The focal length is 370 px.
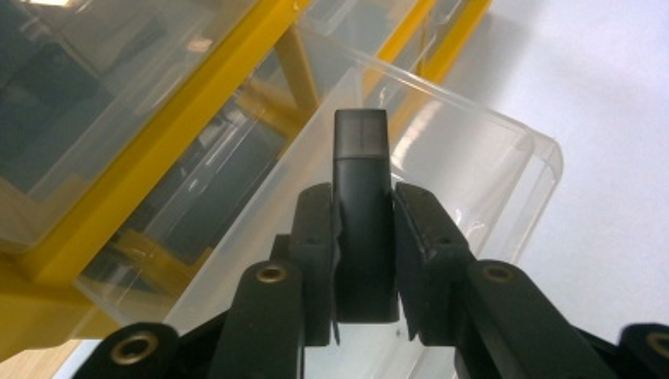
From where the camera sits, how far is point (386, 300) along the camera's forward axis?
3.43 inches

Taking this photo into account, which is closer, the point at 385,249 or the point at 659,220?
the point at 385,249

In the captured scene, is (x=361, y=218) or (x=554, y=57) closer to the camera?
(x=361, y=218)

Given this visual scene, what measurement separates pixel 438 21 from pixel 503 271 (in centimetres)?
24.1

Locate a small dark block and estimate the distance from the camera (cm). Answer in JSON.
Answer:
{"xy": [361, 206], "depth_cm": 9.1}

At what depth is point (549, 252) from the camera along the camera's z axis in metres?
0.292

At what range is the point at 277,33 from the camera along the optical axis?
0.436ft

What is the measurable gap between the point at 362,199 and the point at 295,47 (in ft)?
0.298

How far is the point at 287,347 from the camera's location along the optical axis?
0.177 feet

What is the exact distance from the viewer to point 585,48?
359mm

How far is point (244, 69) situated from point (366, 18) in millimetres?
102

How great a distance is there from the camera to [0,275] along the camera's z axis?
90 millimetres

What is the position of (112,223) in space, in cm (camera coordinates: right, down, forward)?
(-6.7, 1.0, 11.1)

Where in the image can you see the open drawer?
[443, 158]

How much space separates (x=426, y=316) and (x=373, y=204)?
29mm

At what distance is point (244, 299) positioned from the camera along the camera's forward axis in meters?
0.064

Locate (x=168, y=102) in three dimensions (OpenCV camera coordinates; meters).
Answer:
(-0.052, -0.028, 0.116)

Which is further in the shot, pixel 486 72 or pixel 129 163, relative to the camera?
pixel 486 72

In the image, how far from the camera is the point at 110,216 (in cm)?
10.9
